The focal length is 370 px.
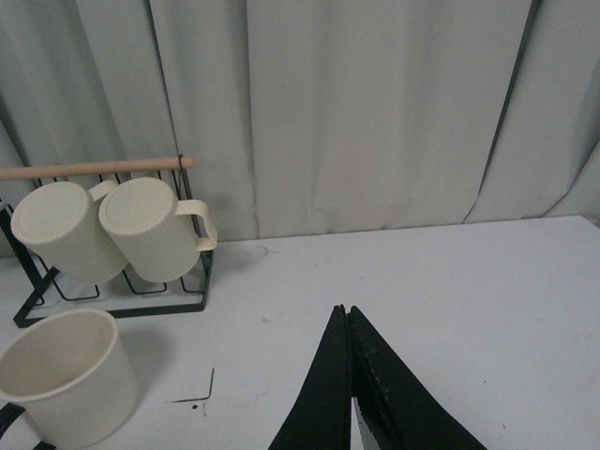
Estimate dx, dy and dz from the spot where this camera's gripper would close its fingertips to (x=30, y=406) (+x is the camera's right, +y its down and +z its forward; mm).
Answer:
(-206, 108, 172)

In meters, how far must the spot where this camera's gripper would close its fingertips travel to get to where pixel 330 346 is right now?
0.020

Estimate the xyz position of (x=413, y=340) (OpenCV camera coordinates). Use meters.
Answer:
(0.127, 0.125, 0.417)

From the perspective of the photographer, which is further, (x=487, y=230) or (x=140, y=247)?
(x=487, y=230)

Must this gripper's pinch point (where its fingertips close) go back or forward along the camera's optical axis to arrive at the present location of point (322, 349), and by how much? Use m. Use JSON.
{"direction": "back", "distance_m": 0.020}

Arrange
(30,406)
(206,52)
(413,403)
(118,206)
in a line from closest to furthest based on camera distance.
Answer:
1. (413,403)
2. (30,406)
3. (118,206)
4. (206,52)

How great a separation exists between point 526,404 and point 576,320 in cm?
15.3

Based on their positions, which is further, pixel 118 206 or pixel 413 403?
pixel 118 206

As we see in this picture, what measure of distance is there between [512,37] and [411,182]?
0.207 m

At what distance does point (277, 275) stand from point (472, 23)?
0.381m

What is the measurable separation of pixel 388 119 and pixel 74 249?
385 millimetres

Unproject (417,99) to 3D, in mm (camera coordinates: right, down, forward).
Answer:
(144, -160, 457)

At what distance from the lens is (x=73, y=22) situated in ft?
1.261

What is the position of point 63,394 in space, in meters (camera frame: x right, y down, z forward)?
(-0.176, 0.122, 0.275)

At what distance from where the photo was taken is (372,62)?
0.423 m

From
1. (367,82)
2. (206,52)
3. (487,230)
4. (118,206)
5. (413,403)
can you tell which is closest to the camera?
(413,403)

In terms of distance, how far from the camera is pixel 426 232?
599mm

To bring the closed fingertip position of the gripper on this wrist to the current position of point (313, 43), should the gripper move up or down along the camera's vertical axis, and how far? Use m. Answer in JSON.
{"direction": "up", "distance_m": 0.224}

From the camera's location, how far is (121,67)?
40.0cm

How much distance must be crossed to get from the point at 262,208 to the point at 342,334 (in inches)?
18.33

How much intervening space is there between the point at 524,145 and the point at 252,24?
39.0cm

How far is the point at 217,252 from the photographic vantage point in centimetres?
56.7

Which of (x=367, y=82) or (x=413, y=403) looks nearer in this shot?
(x=413, y=403)

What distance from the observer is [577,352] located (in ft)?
1.301

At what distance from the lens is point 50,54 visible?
0.395m

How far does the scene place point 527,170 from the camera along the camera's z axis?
537 millimetres

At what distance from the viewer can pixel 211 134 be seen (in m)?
0.457
